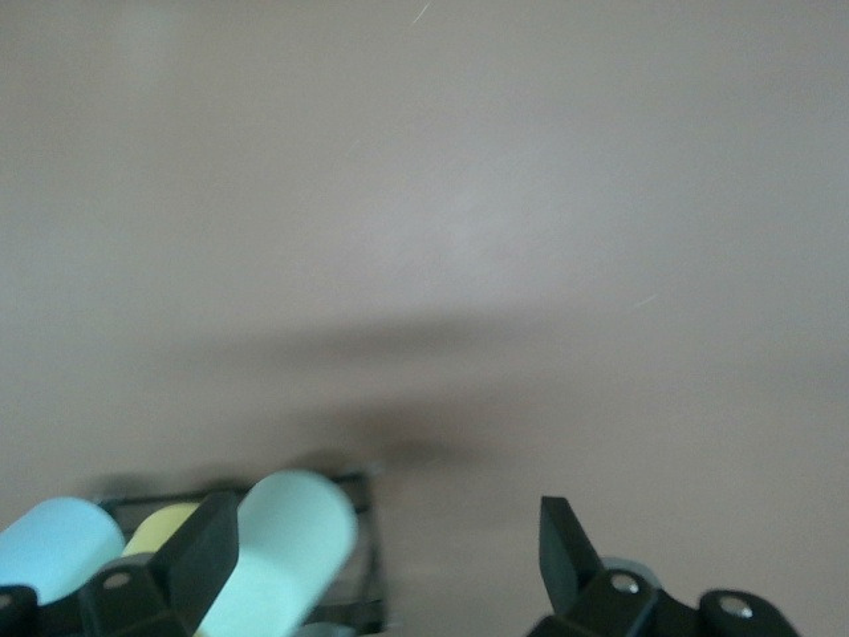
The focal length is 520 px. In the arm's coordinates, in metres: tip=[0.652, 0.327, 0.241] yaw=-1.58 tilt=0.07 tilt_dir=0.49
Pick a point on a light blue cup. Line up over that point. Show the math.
Light blue cup: at (55, 547)
Going straight down, the gripper lands at: (421, 380)
Gap right in the image: about -0.210 m
Gap up in the image: about -0.078 m
Image right, in the arm's axes = (cos(yaw), sin(yaw)) = (cos(-1.58), sin(-1.58)) = (-0.009, -1.000)
Image up, in the arm's axes = (-sin(yaw), cos(yaw)) = (1.000, -0.009)
Move = gap right * image right + gap up * image up = -0.210 * (-0.009, -1.000) + (-0.078) * (1.000, -0.009) = (-0.076, 0.211) m
New position = tip + move = (0.652, 0.327) + (-0.076, 0.211) = (0.576, 0.538) m
Length of the move = sqrt((-0.076)^2 + 0.211^2) = 0.224 m
Lined up already (within 0.02 m)? 0.224 >= 0.02, so no
